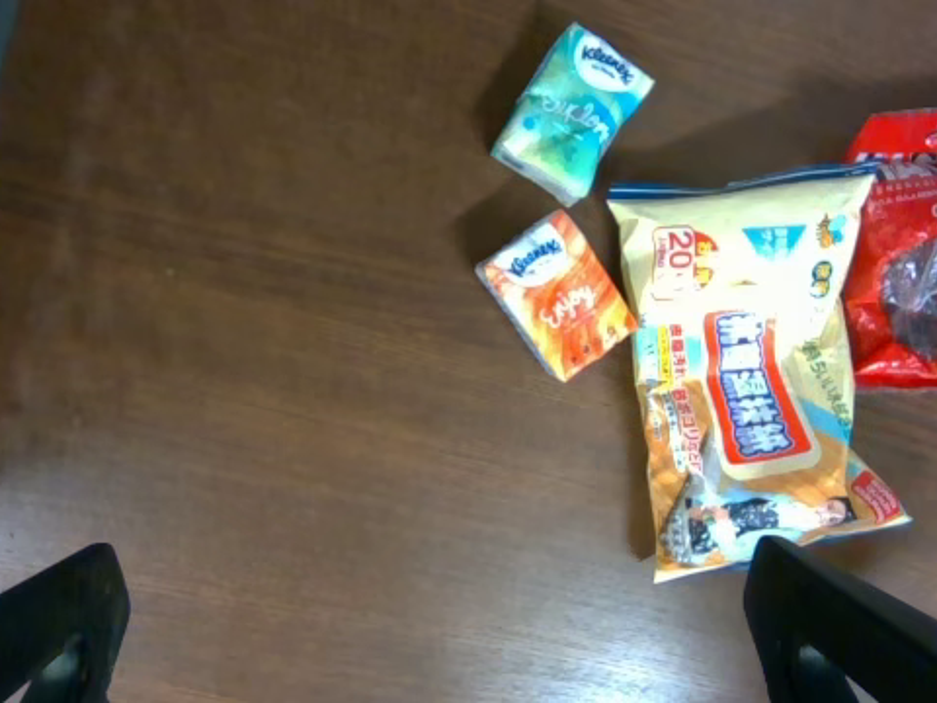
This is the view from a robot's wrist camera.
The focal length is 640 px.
> What's the camera depth reading for the orange kleenex pack near (545, 276)?
approximately 32.2 cm
> Which way is the orange kleenex pack near (545, 276) from the fingertips, left or right, and how far?
5.3 cm right
> Estimate the left/right move needed to align the gripper with the packet near (736, 252).
15.3 cm right
